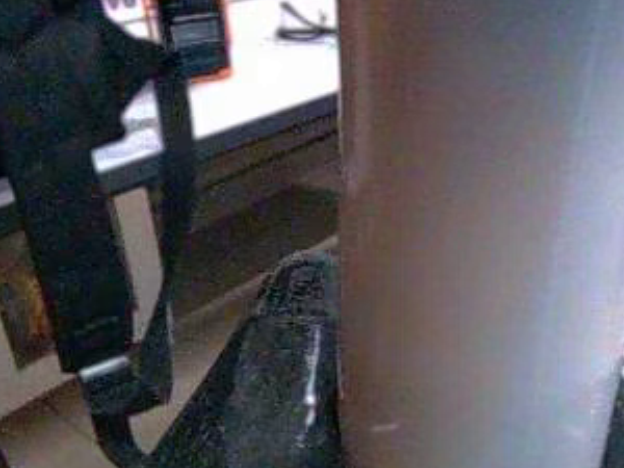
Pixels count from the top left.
I need the actual distance from the surface at <508, 321> to the surface at <342, 306>, not the on-screen one.

Roughly 14 mm

I need the actual distance from the surface at <28, 123> to the surface at <154, 152>, not the on-screen one.

Roughly 137 mm

I need the actual distance from the surface at <169, 125> to the surface at <246, 387>, not the on-screen one.

Roughly 467 mm

The surface at <154, 152> vs the surface at <246, 387>, which is nearer the lens?

The surface at <246, 387>

From the camera's point of view, is the surface at <267, 304> more than 50 mm away? Return a boolean.

True

distance camera the surface at <342, 306>

Roughly 64 mm

Could you check which is nearer to the camera, the surface at <28, 123> or the surface at <508, 321>?

The surface at <508, 321>

I'd like the distance from the camera to the surface at <169, 125>.

Roughly 520 mm

